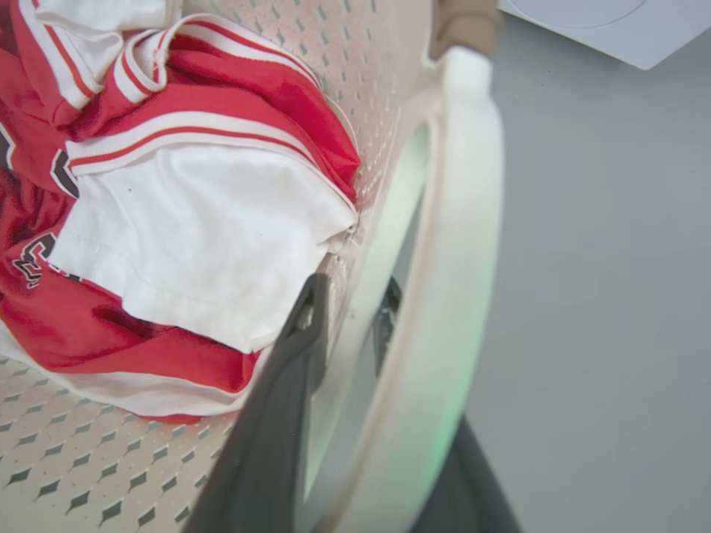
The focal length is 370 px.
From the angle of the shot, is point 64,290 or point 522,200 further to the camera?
point 522,200

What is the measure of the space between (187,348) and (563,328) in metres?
0.327

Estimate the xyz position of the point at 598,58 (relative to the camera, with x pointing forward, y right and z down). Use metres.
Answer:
(0.393, 0.262, -0.225)

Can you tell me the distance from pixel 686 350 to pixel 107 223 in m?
0.503

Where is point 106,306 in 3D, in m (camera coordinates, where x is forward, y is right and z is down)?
(0.204, -0.143, 0.023)

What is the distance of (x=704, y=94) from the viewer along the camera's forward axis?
391 millimetres

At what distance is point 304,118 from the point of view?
0.656ft

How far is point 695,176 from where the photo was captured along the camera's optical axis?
1.268ft

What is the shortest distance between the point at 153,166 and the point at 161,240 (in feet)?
0.127

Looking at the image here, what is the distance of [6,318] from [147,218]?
0.371 ft

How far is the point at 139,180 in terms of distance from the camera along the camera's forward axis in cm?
18.8

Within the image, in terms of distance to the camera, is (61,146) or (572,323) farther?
(572,323)

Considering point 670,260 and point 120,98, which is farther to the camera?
point 670,260

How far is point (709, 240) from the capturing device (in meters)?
0.382

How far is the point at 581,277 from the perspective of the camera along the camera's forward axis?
1.227 feet

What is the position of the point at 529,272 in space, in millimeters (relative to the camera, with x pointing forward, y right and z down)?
(370, 173, 5)

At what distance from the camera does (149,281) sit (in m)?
0.190

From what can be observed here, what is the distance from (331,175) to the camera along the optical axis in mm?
197

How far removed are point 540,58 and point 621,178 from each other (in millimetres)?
154

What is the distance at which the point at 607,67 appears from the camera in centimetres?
39.3

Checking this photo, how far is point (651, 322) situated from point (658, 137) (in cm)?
19.6
